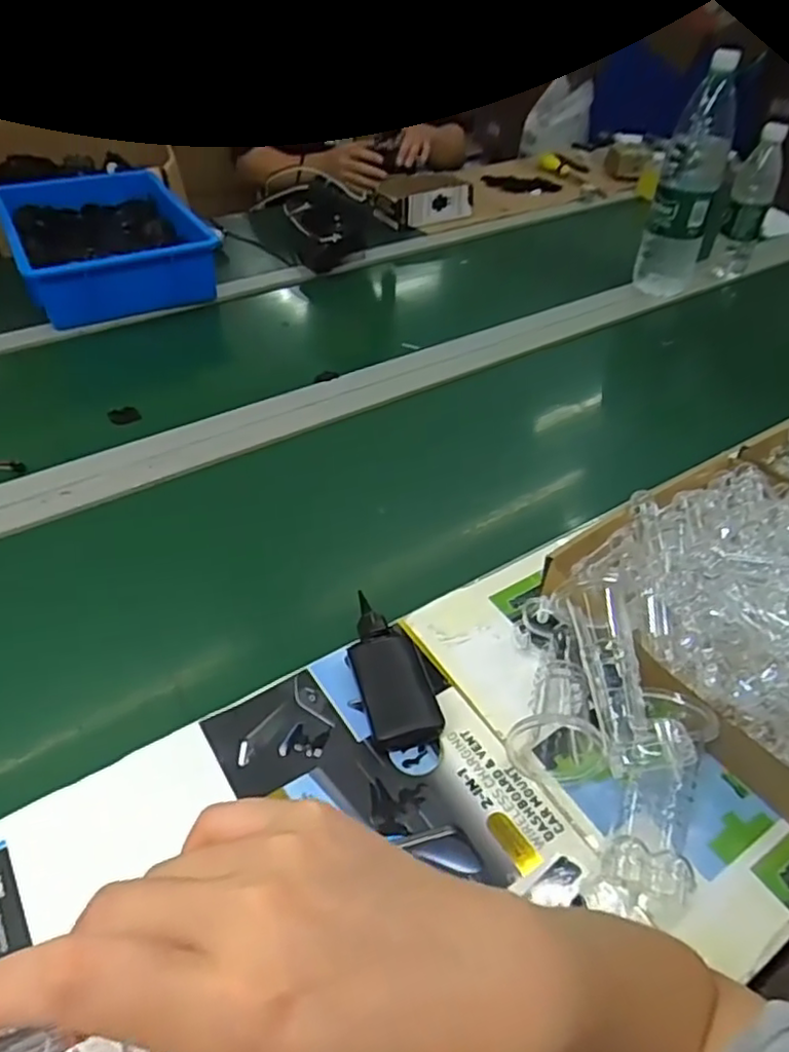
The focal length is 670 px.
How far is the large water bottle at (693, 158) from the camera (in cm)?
106.3
